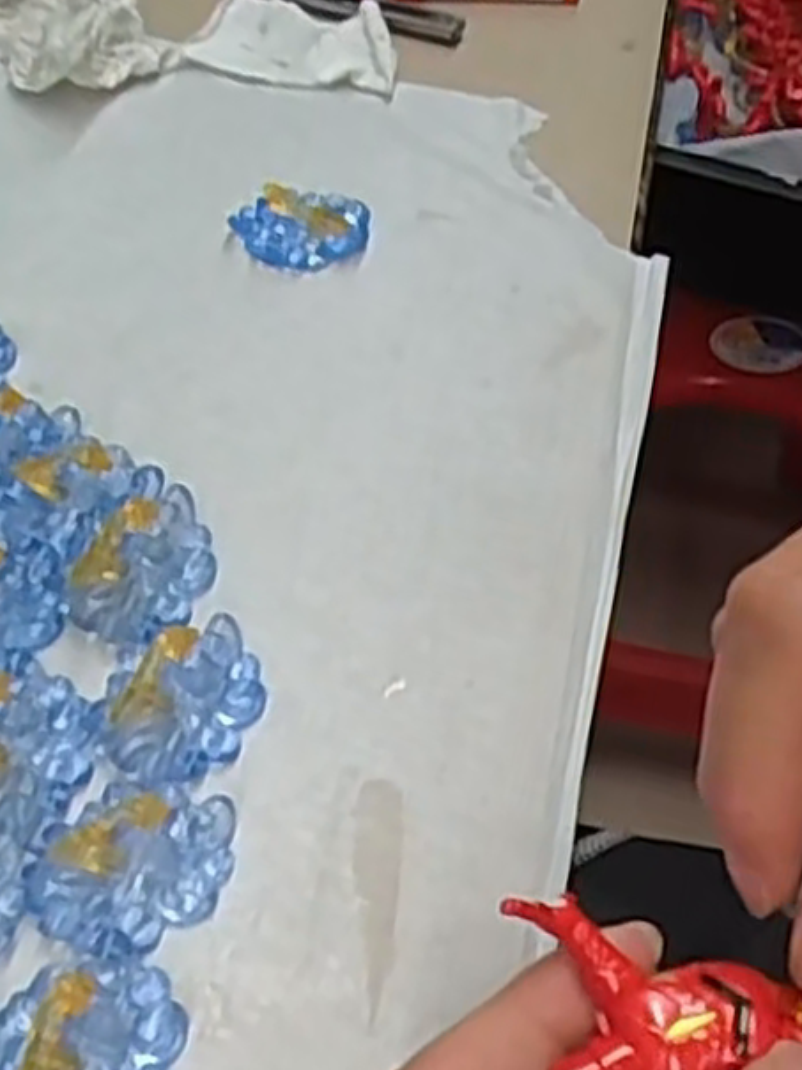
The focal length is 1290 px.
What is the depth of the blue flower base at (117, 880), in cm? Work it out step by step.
Opposite edges: (27, 871), (231, 869)
True span ≈ 3.7 cm
Apparent span = √((231 - 27)² + (871 - 869)²) = 204 px
Distance from the camera = focal length × true span / apparent span = 1290 × 3.7 / 204 = 23.4 cm
